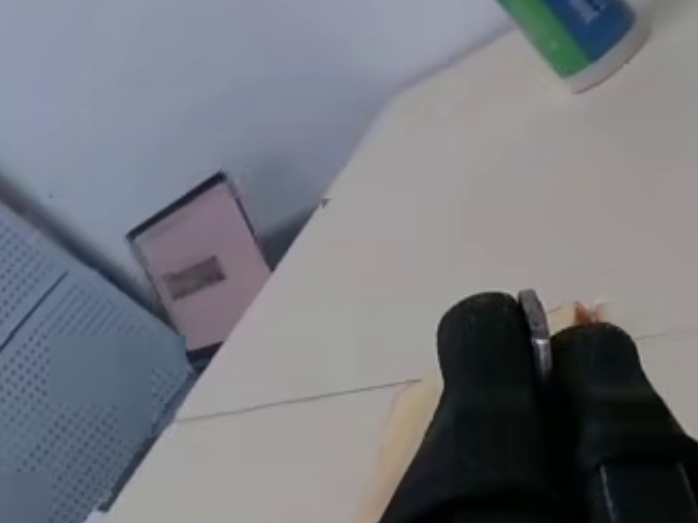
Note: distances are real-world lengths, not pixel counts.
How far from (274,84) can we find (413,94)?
19.7 cm

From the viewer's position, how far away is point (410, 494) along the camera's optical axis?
0.07 meters

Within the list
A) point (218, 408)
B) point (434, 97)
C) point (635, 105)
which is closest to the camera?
point (635, 105)

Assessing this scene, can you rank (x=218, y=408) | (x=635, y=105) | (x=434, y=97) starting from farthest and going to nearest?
(x=434, y=97), (x=218, y=408), (x=635, y=105)

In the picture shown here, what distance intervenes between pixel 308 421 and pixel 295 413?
26 millimetres

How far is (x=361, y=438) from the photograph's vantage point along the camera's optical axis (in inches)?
16.19

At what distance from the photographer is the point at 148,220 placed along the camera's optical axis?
1219 mm

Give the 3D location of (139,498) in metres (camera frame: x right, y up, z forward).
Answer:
(-0.145, -0.167, 0.602)

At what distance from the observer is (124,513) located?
1.982 ft

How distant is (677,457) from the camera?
0.219ft

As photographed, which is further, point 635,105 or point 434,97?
point 434,97

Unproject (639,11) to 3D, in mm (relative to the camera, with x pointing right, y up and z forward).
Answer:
(188, 162, 532)

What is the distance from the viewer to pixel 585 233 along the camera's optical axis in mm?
380

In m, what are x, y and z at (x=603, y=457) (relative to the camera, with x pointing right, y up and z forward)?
(0.021, -0.016, 0.067)

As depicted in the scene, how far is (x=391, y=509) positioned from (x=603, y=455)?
0.71 inches

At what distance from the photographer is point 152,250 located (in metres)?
1.24

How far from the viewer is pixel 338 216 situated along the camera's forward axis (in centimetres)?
71.5

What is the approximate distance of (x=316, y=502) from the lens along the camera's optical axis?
39.8cm

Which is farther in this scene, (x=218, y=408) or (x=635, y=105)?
(x=218, y=408)

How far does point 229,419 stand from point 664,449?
52.6 centimetres

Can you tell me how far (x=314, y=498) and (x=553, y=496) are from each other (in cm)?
35.5

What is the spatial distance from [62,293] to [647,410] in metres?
1.52
